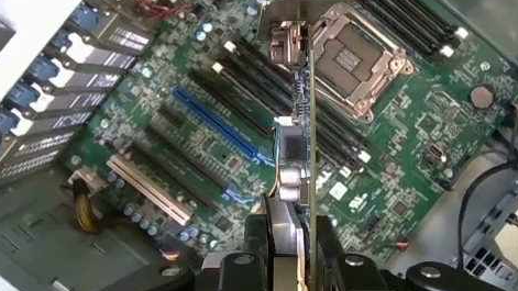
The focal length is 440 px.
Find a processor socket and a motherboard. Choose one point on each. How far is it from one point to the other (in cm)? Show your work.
Processor socket: pixel (359, 58), depth ≈ 37.9 cm
Motherboard: pixel (185, 129), depth ≈ 38.1 cm
Offset across the image ≈ 16.4 cm
Depth offset = 38.1 − 37.9 = 0.2 cm
Total distance = √(offset across the image² + depth offset²) = √(16.4² + 0.2²) = 16.4 cm
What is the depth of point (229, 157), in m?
0.382
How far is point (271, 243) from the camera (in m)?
0.146
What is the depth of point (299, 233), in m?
0.145
